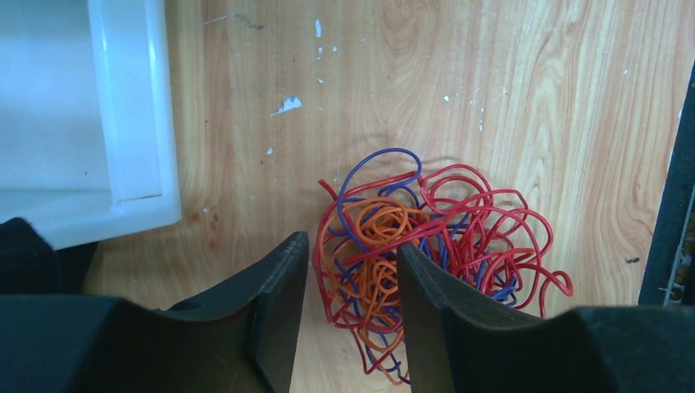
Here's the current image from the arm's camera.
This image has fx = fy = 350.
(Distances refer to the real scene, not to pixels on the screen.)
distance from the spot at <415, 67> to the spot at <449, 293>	14.2 cm
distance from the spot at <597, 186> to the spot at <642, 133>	3.9 cm
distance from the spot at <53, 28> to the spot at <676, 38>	33.3 cm
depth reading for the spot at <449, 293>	8.7 cm
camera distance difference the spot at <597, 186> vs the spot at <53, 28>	3.1 cm
